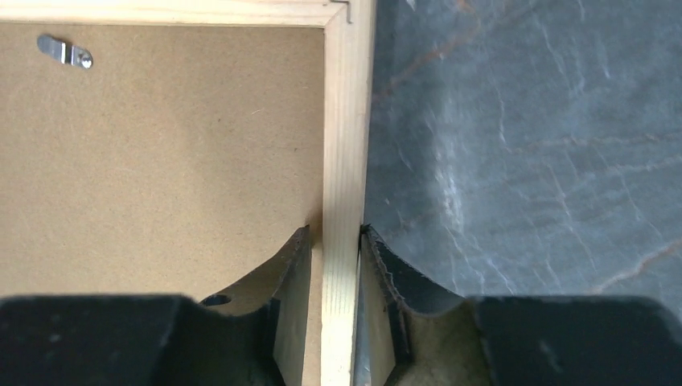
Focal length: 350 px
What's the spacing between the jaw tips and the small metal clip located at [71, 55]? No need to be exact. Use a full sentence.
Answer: The straight-line distance between the gripper tips and the small metal clip located at [71, 55] is 13 centimeters.
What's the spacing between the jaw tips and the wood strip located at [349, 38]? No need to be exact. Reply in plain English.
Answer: Straight-line range from the fingertips to the wood strip located at [349, 38]: 8 centimeters.
